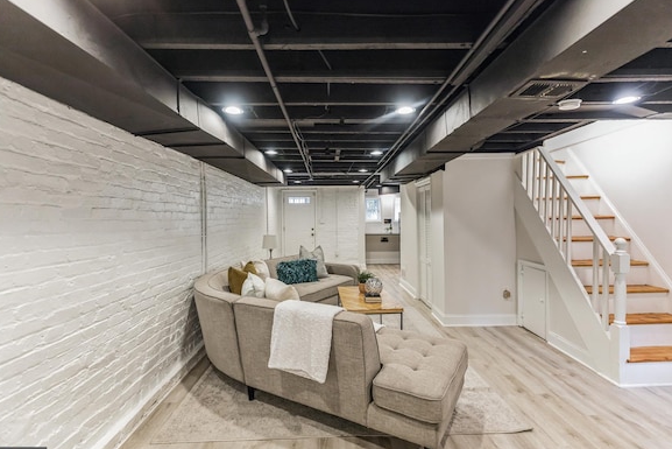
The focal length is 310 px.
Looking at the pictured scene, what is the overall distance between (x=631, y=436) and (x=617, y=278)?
3.78 feet

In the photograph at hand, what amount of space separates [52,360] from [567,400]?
3227mm

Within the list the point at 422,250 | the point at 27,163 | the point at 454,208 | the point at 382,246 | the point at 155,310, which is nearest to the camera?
the point at 27,163

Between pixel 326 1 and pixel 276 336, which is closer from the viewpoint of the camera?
pixel 326 1

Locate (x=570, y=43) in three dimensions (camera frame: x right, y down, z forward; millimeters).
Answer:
(942, -726, 1248)

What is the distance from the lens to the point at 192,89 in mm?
2207

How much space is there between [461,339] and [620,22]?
10.4 ft

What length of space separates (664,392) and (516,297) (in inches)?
62.7

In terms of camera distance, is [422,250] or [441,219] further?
[422,250]

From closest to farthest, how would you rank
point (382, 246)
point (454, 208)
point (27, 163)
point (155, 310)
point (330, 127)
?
1. point (27, 163)
2. point (155, 310)
3. point (330, 127)
4. point (454, 208)
5. point (382, 246)

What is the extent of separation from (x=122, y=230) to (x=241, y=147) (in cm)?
150

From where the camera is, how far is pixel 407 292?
578cm

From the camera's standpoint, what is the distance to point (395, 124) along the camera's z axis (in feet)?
9.67

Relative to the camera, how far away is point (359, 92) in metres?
2.27

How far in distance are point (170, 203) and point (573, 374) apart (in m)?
3.74

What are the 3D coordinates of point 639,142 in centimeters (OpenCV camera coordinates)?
(310, -83, 316)

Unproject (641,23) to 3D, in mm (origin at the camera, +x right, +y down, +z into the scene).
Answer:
(1078, -707, 1094)

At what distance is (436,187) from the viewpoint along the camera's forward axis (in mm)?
4182

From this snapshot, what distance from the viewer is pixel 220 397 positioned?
2406 mm

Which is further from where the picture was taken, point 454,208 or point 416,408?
point 454,208

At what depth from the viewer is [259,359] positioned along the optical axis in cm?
217

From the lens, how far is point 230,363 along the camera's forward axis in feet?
7.79

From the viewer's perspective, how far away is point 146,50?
1658 millimetres
